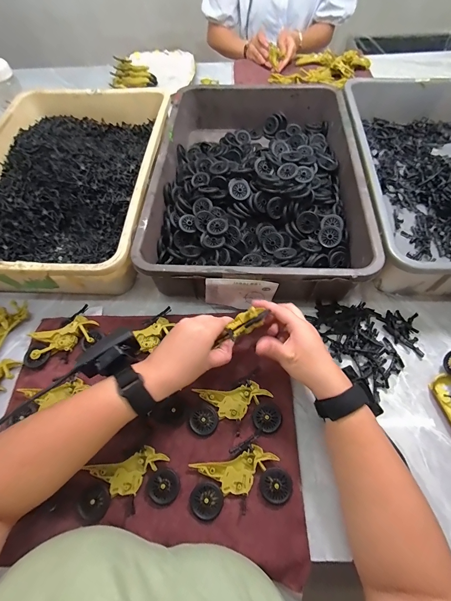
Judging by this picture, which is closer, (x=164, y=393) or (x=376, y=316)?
(x=164, y=393)

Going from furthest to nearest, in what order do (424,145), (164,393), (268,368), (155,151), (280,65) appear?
(280,65) → (424,145) → (155,151) → (268,368) → (164,393)

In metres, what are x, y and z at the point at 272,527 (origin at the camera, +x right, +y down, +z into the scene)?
(0.054, 0.259, 0.336)

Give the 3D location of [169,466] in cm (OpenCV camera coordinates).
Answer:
(-7.1, 21.1, 37.4)

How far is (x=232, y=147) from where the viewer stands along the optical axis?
25.36 inches

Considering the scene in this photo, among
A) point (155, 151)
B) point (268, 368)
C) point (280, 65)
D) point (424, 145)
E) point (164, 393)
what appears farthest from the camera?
point (280, 65)

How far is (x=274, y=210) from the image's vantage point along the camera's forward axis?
1.737 ft

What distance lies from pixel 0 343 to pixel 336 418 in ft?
1.651

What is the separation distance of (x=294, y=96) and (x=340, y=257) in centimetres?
42.3

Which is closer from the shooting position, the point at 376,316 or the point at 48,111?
the point at 376,316

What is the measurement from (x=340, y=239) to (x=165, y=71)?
855 millimetres

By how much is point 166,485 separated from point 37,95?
855 mm

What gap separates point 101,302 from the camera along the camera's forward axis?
0.505m

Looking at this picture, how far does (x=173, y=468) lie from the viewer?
0.373m

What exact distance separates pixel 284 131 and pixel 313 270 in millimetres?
471

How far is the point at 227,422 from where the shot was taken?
398mm

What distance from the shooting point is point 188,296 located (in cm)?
49.2

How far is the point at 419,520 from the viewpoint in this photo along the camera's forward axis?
288 mm

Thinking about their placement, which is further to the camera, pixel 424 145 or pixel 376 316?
pixel 424 145

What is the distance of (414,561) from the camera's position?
10.69 inches

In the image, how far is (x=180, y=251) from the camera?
1.686ft

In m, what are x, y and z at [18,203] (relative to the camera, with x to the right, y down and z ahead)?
(-0.394, -0.186, 0.559)
